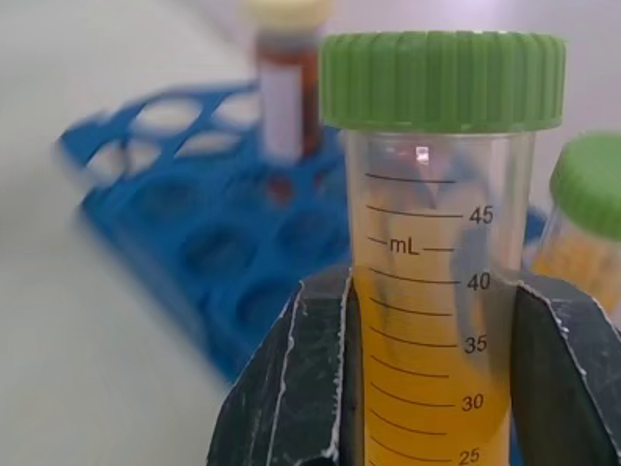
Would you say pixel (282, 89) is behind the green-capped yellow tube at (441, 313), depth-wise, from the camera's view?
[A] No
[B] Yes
[B]
